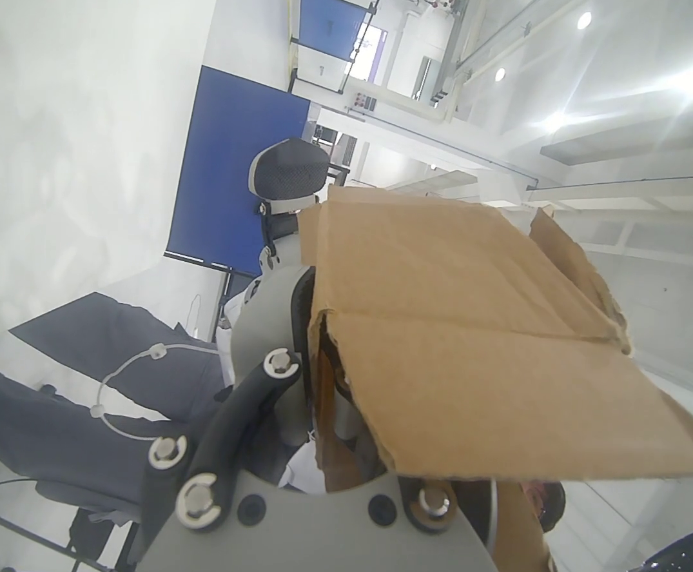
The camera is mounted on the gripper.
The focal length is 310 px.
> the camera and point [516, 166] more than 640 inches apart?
no
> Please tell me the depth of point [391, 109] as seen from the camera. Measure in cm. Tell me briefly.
Looking through the camera, point [391, 109] is about 680.8 centimeters away.
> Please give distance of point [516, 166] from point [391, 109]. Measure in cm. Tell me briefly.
The estimated distance from point [391, 109] to point [516, 166] is 335.1 centimeters.
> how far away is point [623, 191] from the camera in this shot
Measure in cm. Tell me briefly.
From the lens, point [623, 191] is about 586.8 centimeters away.
